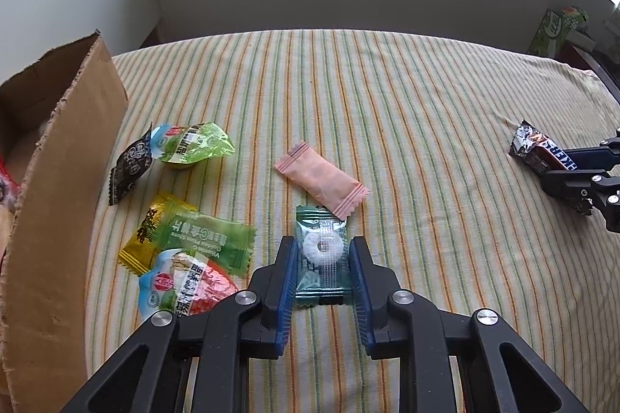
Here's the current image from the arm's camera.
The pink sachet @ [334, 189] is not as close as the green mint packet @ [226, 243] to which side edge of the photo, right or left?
left
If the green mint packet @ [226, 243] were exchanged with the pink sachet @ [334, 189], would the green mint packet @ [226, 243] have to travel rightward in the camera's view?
yes
